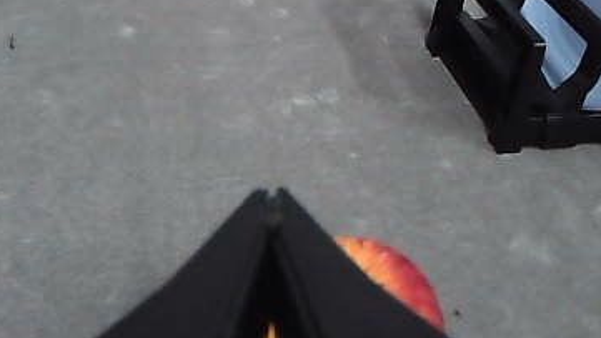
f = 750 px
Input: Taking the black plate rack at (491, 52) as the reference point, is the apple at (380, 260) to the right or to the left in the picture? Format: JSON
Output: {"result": "left"}
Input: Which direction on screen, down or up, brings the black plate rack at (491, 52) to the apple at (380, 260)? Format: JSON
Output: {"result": "down"}
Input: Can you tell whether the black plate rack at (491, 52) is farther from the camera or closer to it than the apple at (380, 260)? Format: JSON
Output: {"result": "farther"}
